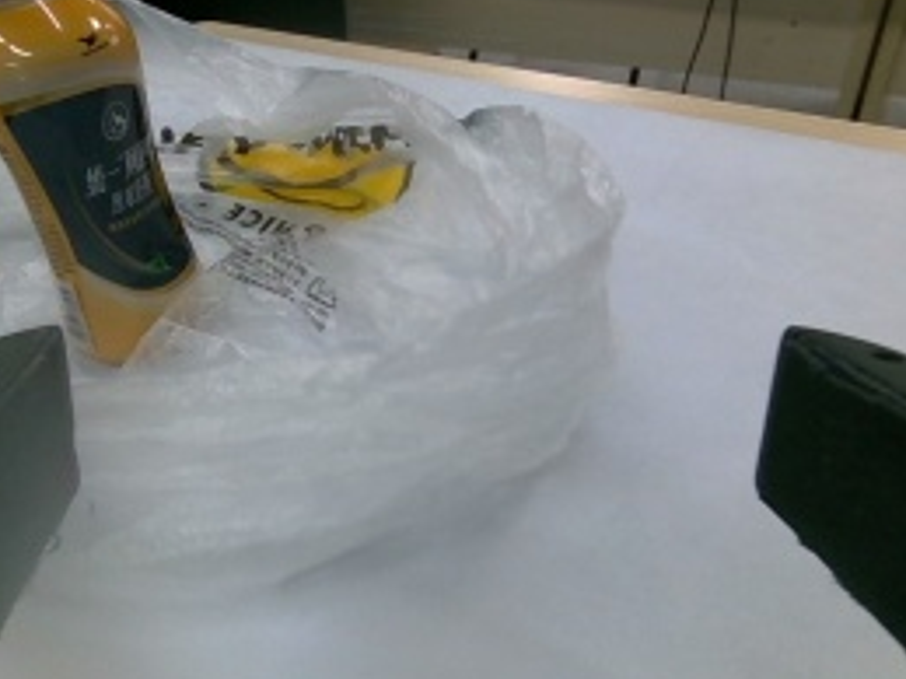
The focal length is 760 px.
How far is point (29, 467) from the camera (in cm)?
8.1
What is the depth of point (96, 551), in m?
0.230
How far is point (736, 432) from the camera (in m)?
0.240
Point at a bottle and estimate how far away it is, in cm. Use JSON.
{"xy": [43, 50], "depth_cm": 23.1}
